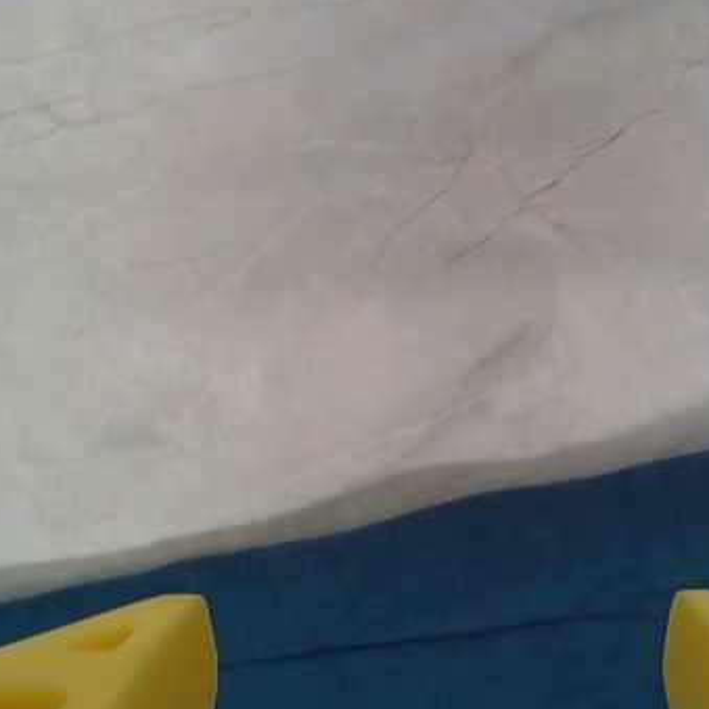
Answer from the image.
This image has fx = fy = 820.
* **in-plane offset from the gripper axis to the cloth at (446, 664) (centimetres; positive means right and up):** (0.2, -4.8)
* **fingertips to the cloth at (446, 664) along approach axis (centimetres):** 3.9
